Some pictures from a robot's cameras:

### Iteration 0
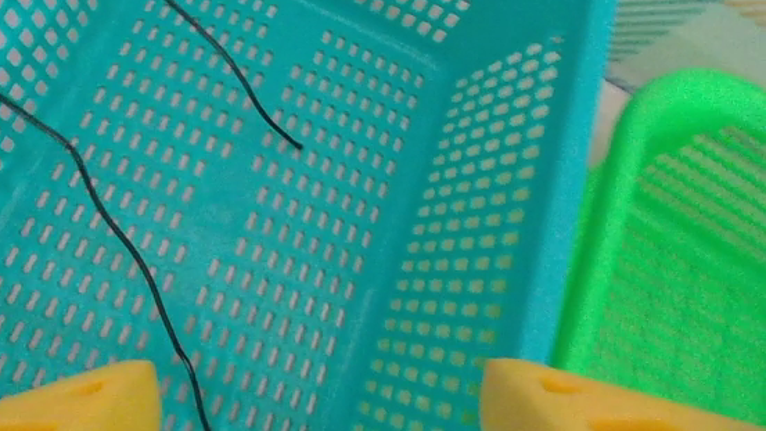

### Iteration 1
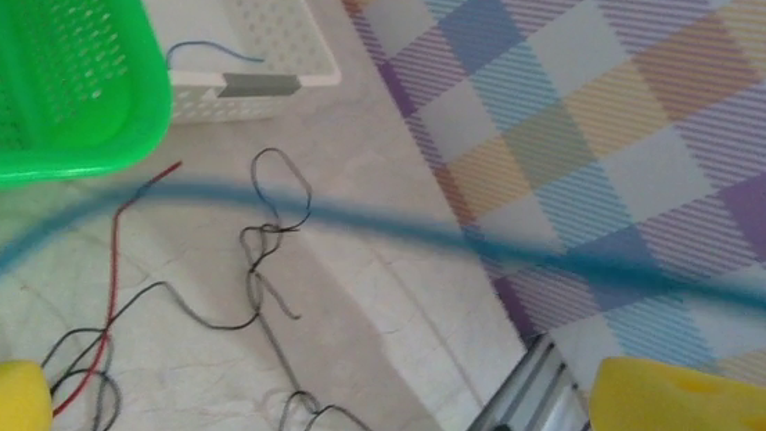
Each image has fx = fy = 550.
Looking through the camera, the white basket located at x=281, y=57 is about 508 mm away.
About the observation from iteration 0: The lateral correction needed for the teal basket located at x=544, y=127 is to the right.
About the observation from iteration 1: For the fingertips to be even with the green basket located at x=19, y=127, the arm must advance 248 mm.
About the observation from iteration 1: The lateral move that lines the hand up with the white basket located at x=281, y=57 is 30 mm left.
